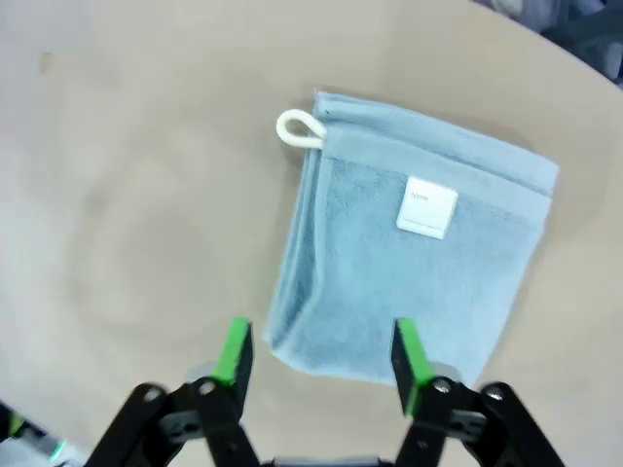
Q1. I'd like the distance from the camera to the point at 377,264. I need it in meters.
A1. approx. 0.223 meters

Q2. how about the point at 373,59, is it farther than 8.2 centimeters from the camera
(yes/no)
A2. yes

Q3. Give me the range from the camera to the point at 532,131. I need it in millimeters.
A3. approx. 202 millimeters

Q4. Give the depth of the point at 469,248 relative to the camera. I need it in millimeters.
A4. approx. 212 millimeters

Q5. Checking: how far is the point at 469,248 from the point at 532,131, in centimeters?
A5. approx. 9.5 centimeters

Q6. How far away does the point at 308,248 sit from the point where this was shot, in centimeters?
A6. approx. 22.3 centimeters

